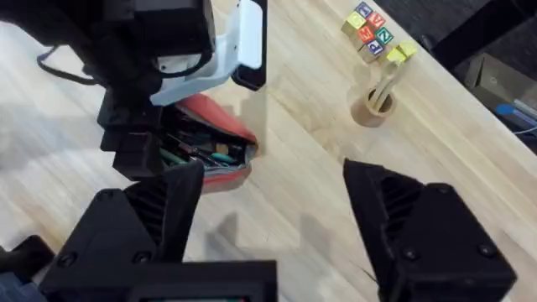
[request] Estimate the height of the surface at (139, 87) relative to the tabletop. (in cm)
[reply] Its height is 20.7cm.
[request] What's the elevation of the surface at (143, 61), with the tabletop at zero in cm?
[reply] It's 22.6cm up.
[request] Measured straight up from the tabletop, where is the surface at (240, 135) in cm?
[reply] It's 6.8cm up.
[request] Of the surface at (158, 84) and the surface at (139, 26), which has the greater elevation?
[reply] It's the surface at (139, 26).
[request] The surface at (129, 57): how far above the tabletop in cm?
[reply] It's 24.2cm up.
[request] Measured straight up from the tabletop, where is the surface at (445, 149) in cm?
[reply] Its height is 0.0cm.
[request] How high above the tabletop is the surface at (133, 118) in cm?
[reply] Its height is 18.1cm.
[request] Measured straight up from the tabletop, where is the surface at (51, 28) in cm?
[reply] It's 29.1cm up.
